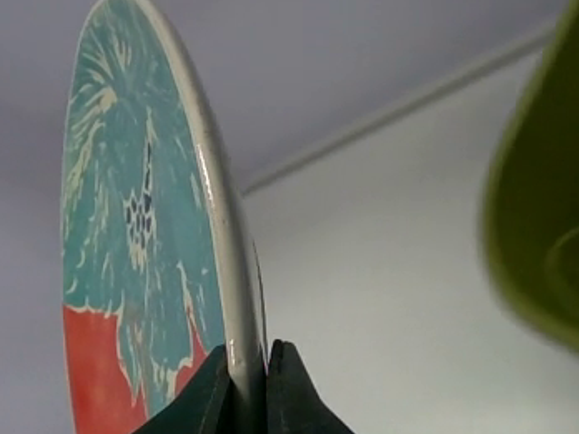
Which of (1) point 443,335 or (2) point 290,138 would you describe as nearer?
(1) point 443,335

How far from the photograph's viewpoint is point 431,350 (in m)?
0.543

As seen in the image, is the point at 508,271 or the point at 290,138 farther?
the point at 290,138

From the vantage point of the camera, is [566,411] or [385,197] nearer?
[566,411]

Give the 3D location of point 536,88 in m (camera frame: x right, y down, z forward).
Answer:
(0.119, -0.061, 0.324)

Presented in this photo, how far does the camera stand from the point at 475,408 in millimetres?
481

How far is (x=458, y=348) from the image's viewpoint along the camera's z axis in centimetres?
51.9

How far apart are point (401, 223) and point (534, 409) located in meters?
0.247

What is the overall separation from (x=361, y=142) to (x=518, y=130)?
45.1 centimetres

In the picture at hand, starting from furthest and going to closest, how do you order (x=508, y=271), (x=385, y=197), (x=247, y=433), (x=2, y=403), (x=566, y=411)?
(x=2, y=403), (x=385, y=197), (x=566, y=411), (x=508, y=271), (x=247, y=433)

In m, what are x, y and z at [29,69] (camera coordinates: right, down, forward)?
(-0.320, -0.181, 0.816)

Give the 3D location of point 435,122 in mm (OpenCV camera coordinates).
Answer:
(145, -94, 669)

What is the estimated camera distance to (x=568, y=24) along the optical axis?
324 millimetres

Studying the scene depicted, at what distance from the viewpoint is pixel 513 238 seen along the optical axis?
31.5 cm

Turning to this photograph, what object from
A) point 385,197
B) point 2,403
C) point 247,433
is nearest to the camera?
point 247,433

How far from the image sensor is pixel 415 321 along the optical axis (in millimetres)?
572

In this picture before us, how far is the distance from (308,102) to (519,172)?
46.2cm

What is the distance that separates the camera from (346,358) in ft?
2.073

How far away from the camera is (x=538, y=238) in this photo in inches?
12.74

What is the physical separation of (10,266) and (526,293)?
2.497 feet

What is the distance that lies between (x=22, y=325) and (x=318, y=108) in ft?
1.589

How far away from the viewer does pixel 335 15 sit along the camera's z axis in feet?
2.071

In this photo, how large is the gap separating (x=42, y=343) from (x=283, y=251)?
14.05 inches
